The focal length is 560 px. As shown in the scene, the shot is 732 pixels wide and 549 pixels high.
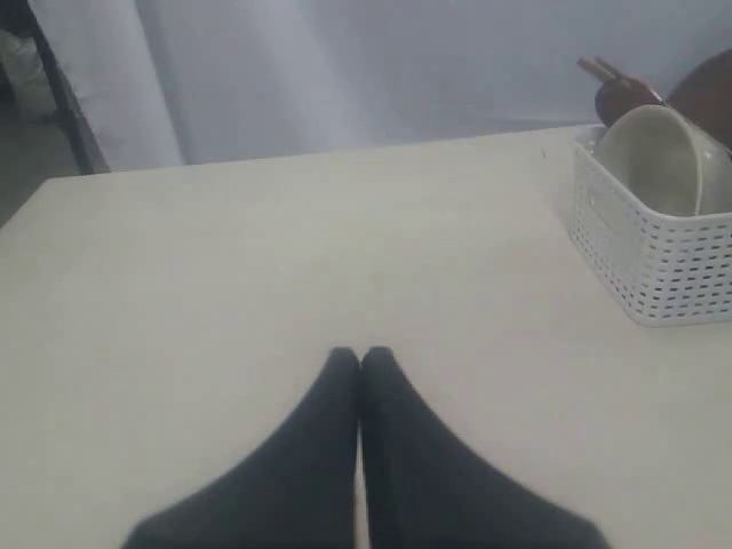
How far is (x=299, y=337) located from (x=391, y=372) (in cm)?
33.7

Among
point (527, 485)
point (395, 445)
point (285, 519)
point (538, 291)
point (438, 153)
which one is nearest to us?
point (285, 519)

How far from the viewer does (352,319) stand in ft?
1.448

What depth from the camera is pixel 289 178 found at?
0.662 metres

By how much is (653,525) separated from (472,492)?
11.34 inches

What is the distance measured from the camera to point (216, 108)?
772 mm

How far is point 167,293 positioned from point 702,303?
0.420 meters

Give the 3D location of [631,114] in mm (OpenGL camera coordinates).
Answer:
(202, 101, -427)

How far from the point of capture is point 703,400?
1.151 ft

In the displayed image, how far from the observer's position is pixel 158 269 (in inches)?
20.63

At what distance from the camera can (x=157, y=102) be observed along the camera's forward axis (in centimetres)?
74.9

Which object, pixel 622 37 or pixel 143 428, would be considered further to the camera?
pixel 622 37

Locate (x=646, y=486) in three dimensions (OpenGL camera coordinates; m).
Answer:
(0.153, -0.128, -0.307)

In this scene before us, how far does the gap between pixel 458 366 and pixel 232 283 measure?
21.5 centimetres

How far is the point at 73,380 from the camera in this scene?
412 millimetres

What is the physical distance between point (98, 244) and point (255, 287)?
0.641 ft

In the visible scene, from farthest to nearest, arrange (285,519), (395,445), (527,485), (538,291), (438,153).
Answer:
1. (438,153)
2. (538,291)
3. (527,485)
4. (395,445)
5. (285,519)

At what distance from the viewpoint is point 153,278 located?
512mm

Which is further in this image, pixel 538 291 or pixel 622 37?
pixel 622 37

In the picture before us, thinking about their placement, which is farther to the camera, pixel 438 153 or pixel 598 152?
pixel 438 153

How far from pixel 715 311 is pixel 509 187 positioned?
243 mm

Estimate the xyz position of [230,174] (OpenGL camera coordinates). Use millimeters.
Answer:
(-162, 91, -684)

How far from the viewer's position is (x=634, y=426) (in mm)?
340
